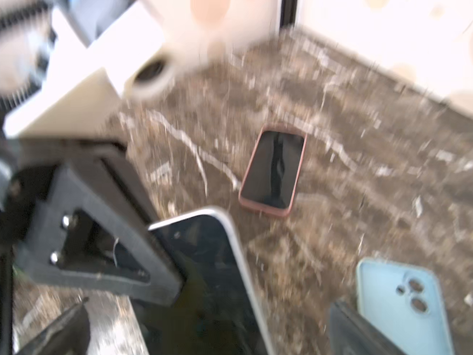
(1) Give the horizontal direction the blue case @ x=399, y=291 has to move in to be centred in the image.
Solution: Left
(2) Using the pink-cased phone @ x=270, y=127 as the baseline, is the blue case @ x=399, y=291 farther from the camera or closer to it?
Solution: Closer
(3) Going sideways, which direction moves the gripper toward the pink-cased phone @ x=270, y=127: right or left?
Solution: Right
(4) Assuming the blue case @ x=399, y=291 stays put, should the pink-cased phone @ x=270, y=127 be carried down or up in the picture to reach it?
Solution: Down
